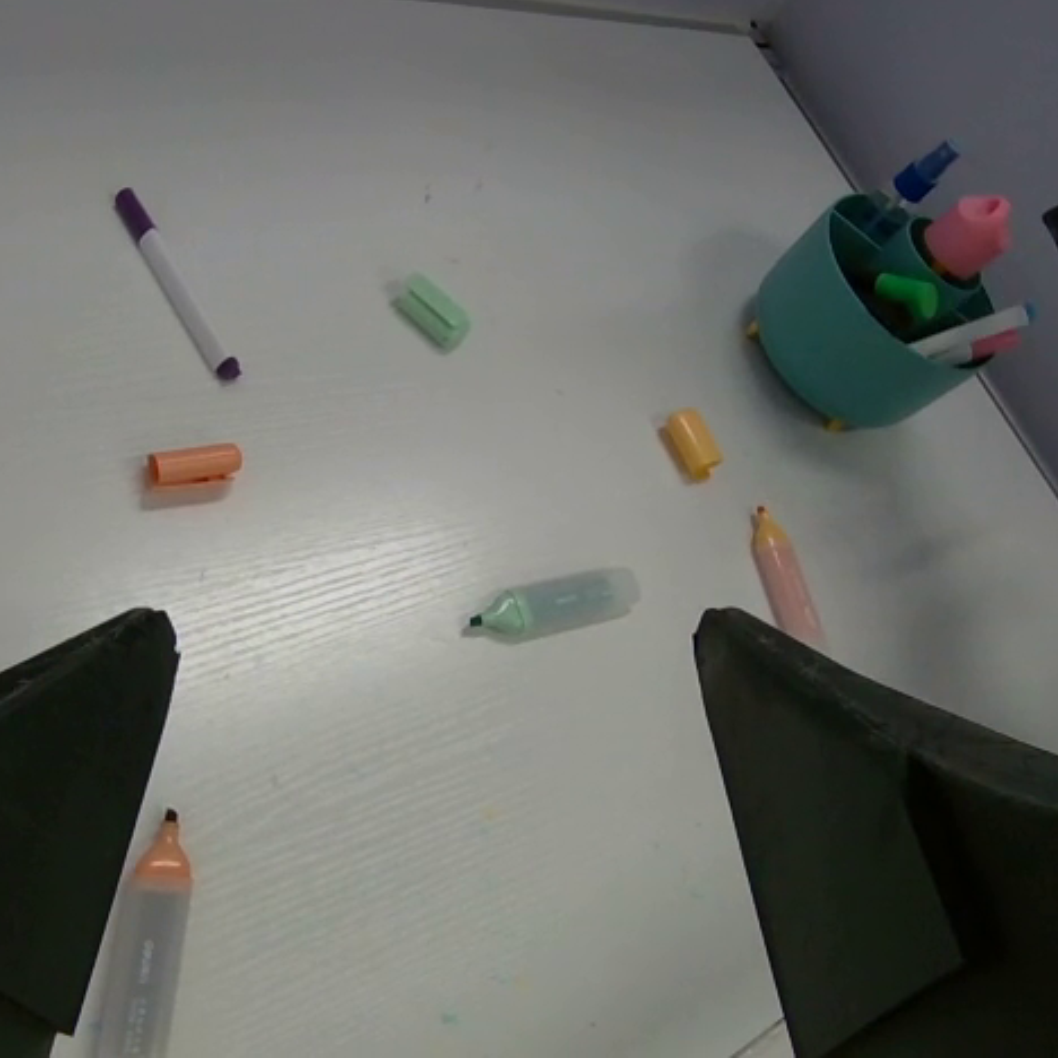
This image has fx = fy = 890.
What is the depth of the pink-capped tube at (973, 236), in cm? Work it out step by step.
Real span ≈ 4.1 cm
Endpoints: (952, 207), (993, 262)
Apparent span = sqrt((993 - 952)^2 + (262 - 207)^2) = 69 px
Depth = focal length * real span / apparent span = 890 * 4.1 / 69 = 52.9 cm
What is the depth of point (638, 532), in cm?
51.0
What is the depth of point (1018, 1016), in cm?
6.8
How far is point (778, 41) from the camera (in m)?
0.91
